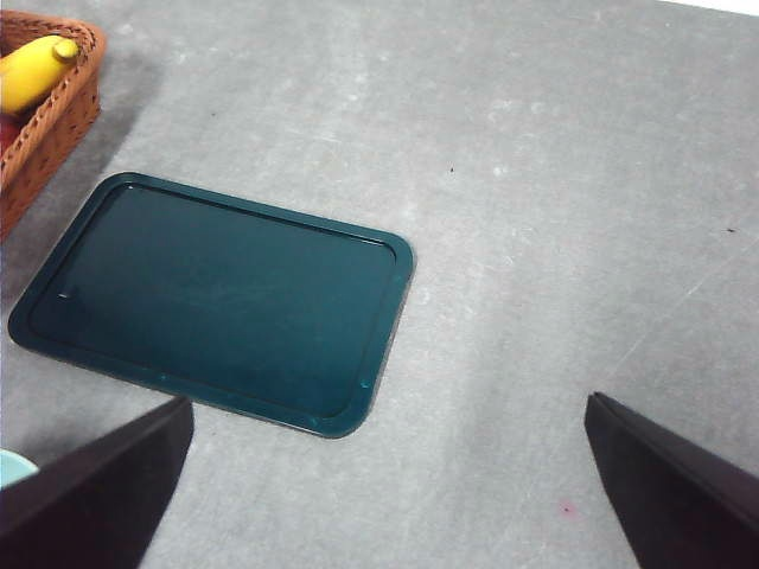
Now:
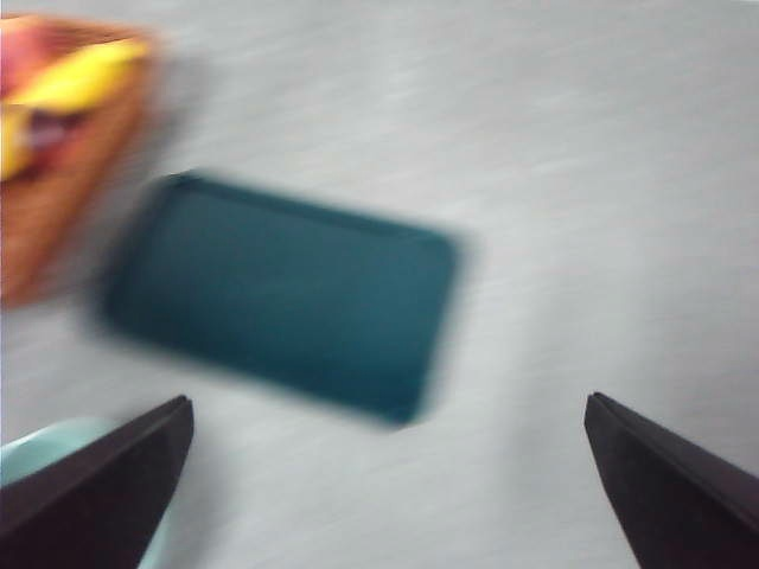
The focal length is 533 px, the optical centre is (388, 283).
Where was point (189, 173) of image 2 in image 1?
[131, 174]
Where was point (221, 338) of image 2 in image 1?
[153, 345]
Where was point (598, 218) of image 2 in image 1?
[546, 223]
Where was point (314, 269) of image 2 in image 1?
[256, 274]
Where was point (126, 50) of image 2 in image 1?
[62, 45]
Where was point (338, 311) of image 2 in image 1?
[279, 317]
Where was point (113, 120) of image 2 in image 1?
[45, 117]
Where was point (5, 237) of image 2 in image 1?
out of view
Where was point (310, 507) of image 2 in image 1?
[239, 525]
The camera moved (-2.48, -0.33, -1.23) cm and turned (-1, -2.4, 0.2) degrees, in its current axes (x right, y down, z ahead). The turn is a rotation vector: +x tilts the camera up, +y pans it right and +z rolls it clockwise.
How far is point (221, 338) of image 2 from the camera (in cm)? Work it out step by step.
Same point in image 1: (153, 345)
Lens distortion: small
Without the rotation = (153, 345) rotated by (1, 2.4, -0.2) degrees = (180, 335)
Parallax in x = 180 − 221 = -41 px
Pixels from centre = 180 − 388 = -208 px
Depth = (focal length × move right − pixels from centre × move ahead) / parallax = (533 × (-2.48) − (-208) × (-1.23)) / (-41) = (-1321.84 − 255.84) / (-41) = -1577.68 / (-41) = 38.5 cm
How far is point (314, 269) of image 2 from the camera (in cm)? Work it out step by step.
Same point in image 1: (256, 274)
Lens distortion: small
Without the rotation = (256, 274) rotated by (1, 2.4, -0.2) degrees = (279, 265)
Parallax in x = 279 − 314 = -35 px
Pixels from centre = 279 − 388 = -109 px
Depth = (focal length × move right − pixels from centre × move ahead) / parallax = (533 × (-2.48) − (-109) × (-1.23)) / (-35) = (-1321.84 − 134.07) / (-35) = -1455.91 / (-35) = 41.6 cm
